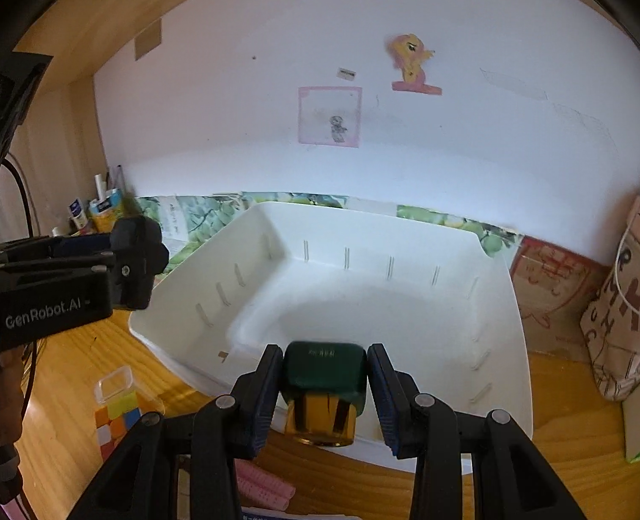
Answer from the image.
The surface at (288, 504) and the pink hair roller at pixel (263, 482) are 2.4 centimetres apart.
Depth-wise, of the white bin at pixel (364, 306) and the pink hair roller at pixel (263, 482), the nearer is the pink hair roller.
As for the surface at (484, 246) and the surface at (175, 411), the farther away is the surface at (484, 246).
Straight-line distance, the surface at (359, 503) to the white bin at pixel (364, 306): 21.2 centimetres.
